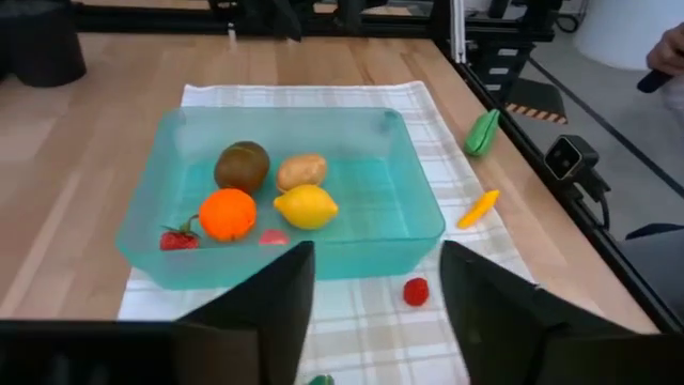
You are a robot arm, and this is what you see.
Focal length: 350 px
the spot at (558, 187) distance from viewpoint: 436 mm
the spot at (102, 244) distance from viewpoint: 321 mm
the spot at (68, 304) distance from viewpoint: 280 mm
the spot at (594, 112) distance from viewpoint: 2456 mm
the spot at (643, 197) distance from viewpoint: 1879 mm
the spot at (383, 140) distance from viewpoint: 427 mm
